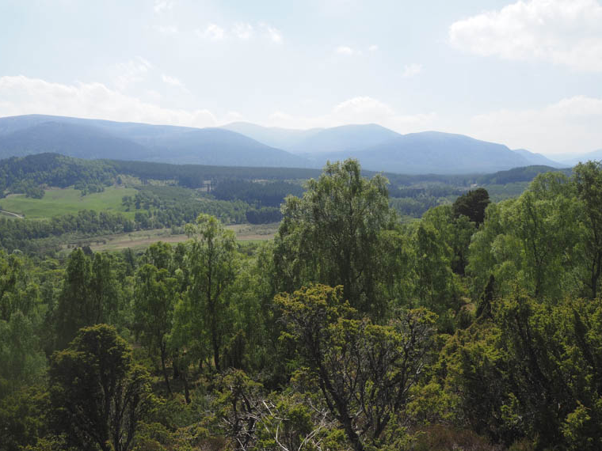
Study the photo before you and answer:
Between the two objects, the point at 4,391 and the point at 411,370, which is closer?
the point at 411,370

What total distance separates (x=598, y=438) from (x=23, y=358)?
28.7 meters

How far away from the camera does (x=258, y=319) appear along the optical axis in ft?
79.6

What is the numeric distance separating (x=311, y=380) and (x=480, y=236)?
3128cm

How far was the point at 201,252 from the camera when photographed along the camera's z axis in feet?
77.6

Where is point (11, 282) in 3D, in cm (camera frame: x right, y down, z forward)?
(-2422, 475, 3000)

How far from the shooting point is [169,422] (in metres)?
16.3

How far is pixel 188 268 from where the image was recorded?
80.5 feet

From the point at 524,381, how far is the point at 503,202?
32.7 m

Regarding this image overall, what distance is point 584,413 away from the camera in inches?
359

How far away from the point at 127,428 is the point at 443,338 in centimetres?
1351

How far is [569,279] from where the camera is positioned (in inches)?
905

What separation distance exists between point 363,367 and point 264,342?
11.9 meters

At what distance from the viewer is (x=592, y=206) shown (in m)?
22.8

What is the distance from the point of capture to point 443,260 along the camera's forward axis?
2824cm

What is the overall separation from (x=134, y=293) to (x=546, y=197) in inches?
1335

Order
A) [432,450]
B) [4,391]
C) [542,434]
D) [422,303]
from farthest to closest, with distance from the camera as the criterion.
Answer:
[422,303] > [4,391] > [432,450] > [542,434]

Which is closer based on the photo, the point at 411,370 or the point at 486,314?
the point at 411,370

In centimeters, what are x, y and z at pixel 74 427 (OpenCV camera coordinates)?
(-816, 729, 1288)

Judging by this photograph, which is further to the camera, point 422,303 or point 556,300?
point 422,303

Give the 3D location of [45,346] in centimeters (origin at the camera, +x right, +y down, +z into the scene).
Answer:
(-2405, 1147, 3373)

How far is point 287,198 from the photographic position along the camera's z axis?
2320cm

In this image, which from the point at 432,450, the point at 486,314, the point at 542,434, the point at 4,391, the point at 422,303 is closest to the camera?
the point at 542,434
